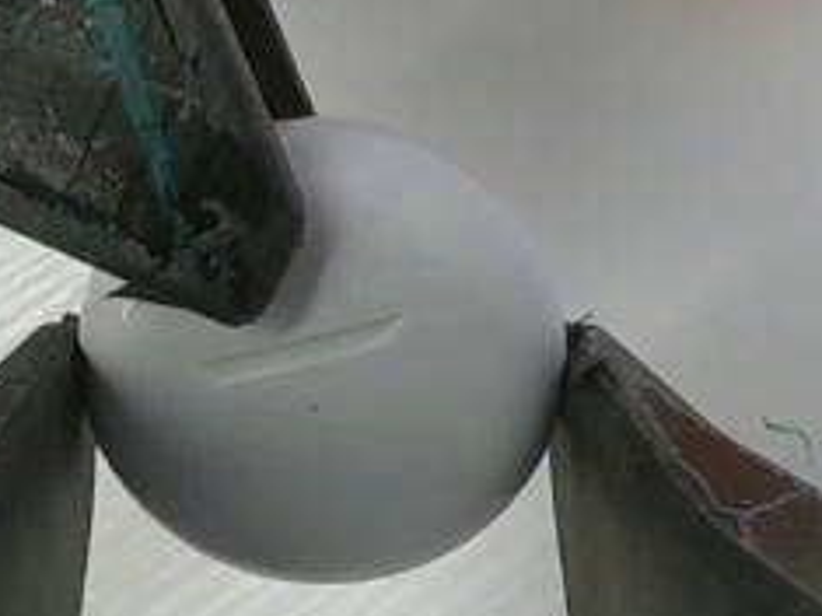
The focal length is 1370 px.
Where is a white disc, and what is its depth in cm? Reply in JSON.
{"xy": [334, 439], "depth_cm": 12.7}
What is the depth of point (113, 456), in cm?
13.5
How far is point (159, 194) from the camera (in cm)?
12.0
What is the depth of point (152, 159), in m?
0.119
